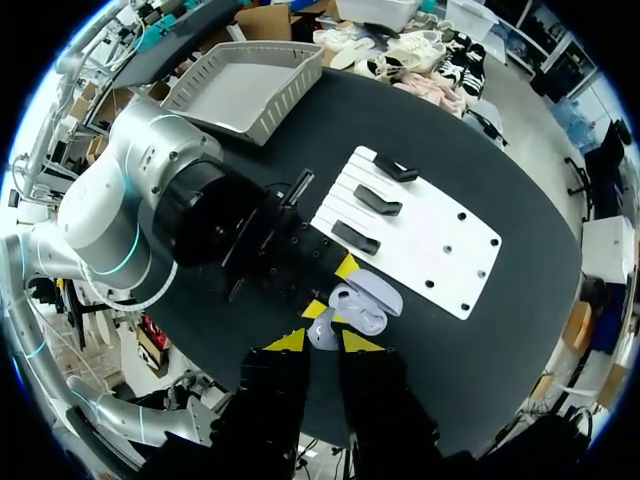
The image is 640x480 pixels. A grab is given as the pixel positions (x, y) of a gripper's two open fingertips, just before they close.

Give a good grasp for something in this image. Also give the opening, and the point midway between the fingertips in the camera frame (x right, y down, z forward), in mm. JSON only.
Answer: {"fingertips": [[369, 216], [382, 192]], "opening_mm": 42, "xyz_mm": [74, -68, 295]}

